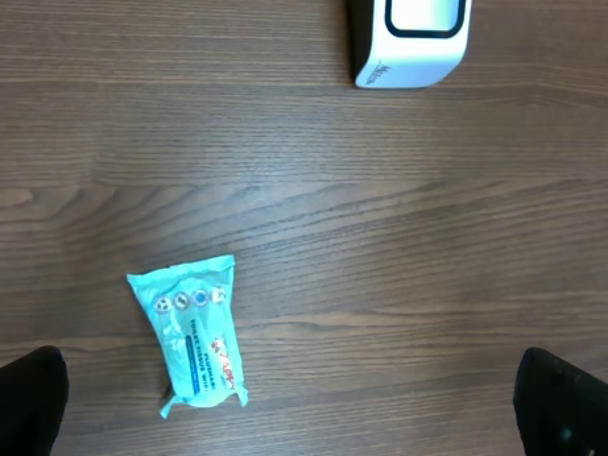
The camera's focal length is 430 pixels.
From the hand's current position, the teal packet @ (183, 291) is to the left.
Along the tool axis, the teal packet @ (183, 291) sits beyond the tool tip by 8.6 in.
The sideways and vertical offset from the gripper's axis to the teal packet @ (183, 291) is 3.2 in to the left and 5.3 in down.
